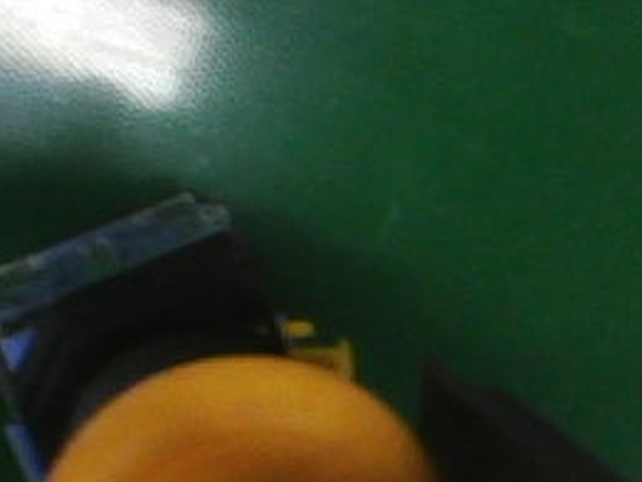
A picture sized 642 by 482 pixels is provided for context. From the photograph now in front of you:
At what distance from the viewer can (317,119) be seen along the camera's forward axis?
17.9 centimetres

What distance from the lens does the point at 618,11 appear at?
0.191 metres

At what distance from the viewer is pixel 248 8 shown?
0.171 m

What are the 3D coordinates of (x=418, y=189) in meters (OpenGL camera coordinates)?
(0.015, 0.008, -0.187)

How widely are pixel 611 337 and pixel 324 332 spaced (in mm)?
49

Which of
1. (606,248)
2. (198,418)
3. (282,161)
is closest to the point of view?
(198,418)

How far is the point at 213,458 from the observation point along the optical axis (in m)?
0.108

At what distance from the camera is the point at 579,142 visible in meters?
0.195

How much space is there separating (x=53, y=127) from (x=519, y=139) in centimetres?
7.2

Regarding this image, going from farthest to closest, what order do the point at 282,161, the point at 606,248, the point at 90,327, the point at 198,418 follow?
1. the point at 606,248
2. the point at 282,161
3. the point at 90,327
4. the point at 198,418

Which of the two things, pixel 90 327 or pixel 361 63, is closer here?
pixel 90 327

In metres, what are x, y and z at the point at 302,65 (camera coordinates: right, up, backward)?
(-0.003, 0.025, -0.176)

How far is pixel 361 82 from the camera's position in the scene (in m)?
0.180

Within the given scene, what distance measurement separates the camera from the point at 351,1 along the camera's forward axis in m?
0.176

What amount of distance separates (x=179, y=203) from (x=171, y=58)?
21 millimetres

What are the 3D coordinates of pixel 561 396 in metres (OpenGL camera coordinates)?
(0.038, -0.025, -0.205)

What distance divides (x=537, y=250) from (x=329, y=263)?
34 mm

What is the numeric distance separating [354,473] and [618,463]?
0.110 m

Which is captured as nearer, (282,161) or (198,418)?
(198,418)

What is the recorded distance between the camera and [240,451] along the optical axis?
109 mm

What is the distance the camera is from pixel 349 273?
7.36 inches

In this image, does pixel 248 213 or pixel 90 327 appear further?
pixel 248 213
